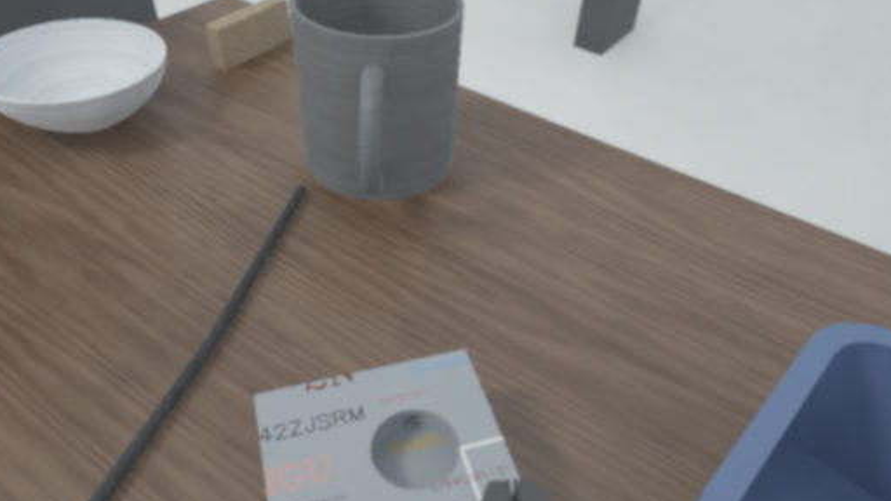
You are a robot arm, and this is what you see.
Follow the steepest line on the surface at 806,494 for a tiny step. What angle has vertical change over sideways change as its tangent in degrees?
0 deg
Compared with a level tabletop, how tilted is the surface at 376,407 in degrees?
0 deg
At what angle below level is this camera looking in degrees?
42 deg
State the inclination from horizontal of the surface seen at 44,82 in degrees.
41 deg
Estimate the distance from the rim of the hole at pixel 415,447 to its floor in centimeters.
1 cm
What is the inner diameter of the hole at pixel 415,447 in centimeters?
3 cm
